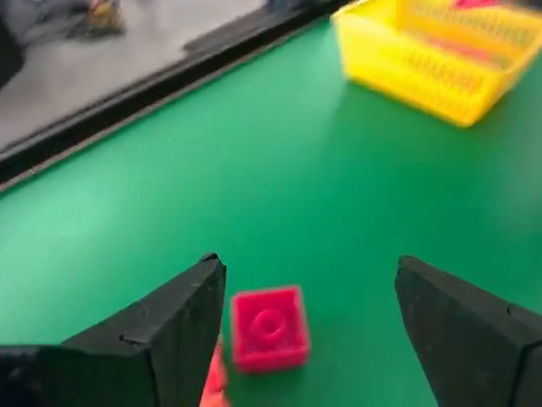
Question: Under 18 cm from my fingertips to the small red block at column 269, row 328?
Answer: Yes.

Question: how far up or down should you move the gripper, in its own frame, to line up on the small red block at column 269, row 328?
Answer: Down by 6.3 cm.

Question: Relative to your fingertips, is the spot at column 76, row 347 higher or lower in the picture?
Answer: Lower.

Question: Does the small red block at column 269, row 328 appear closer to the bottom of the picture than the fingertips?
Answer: Yes.

